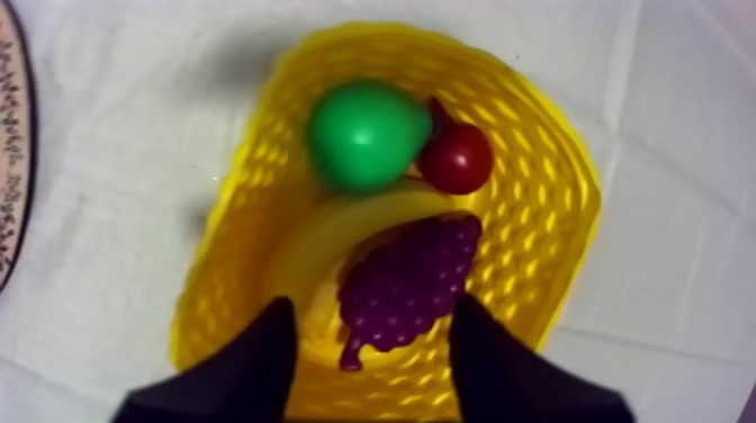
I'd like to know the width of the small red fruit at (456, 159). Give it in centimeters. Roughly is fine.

4 cm.

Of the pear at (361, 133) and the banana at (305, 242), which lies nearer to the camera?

The pear.

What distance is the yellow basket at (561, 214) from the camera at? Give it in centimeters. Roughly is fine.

24 cm.

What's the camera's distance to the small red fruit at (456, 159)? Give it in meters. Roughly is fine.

0.25 m.

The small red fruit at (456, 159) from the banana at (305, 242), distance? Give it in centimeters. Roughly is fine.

10 cm.

